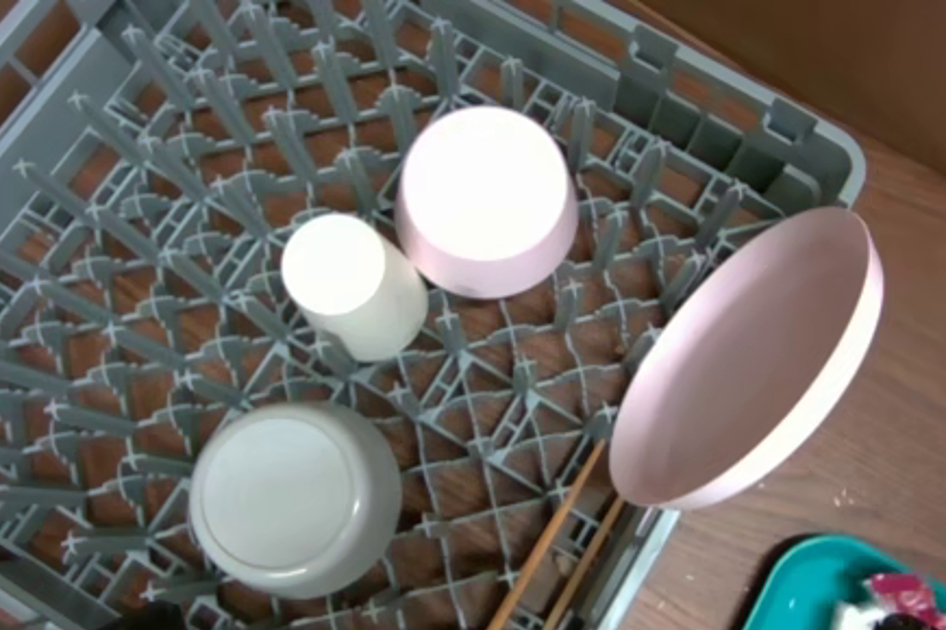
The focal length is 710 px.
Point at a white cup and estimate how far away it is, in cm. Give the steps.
Pixel: (296, 474)
Opposite edges: (190, 501), (399, 501)
Size in the image = 399 - 190 = 209 px
Physical size ≈ 11.0 cm
Distance from the camera = focal length × physical size / size in the image = 710 × 11.0 / 209 = 37.4 cm
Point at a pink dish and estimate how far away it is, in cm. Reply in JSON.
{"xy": [751, 366], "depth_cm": 38.8}
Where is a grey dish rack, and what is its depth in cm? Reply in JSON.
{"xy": [68, 324], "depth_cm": 48.0}
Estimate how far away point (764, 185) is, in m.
0.488
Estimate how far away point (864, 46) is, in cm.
46.6
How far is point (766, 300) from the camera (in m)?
0.402
